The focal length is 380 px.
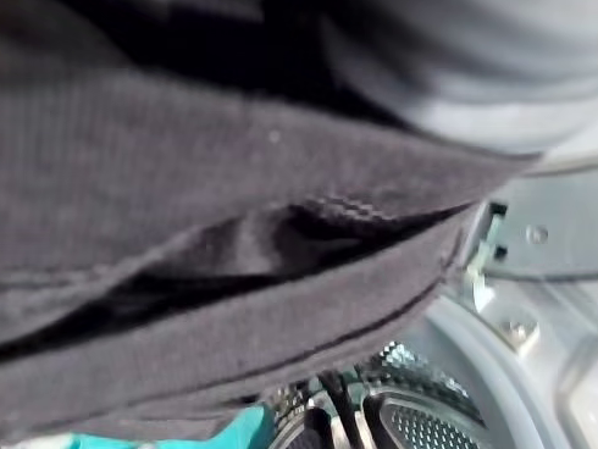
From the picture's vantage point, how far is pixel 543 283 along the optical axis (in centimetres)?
27.3

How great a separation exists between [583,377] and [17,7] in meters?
0.295

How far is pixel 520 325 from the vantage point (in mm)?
260

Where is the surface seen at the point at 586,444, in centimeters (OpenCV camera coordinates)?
(15.4, 11.8, 20.7)

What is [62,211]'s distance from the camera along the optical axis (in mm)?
48

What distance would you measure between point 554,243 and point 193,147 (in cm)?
25.5

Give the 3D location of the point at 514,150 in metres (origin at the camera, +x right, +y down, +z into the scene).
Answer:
(0.040, -0.014, 0.073)

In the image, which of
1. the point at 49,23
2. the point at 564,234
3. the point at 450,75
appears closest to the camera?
the point at 49,23

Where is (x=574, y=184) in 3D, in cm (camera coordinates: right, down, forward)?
(16.5, -2.4, 23.4)

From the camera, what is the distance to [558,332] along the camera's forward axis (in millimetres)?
249

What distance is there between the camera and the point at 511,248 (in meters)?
0.257

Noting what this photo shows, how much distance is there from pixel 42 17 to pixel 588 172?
0.900 feet

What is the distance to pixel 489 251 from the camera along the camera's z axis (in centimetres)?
26.7

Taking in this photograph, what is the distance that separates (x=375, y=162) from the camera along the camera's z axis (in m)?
0.065

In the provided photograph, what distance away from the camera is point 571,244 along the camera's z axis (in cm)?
23.3

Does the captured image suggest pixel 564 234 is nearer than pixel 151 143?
No

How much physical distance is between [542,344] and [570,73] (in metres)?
0.239

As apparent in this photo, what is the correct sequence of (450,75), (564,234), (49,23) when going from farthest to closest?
(564,234) > (450,75) > (49,23)

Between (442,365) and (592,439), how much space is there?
0.307 ft

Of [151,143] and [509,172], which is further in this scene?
[509,172]

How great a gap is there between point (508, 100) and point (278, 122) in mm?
41

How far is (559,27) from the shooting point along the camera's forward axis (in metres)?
0.054

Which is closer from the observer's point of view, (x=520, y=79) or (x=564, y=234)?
(x=520, y=79)
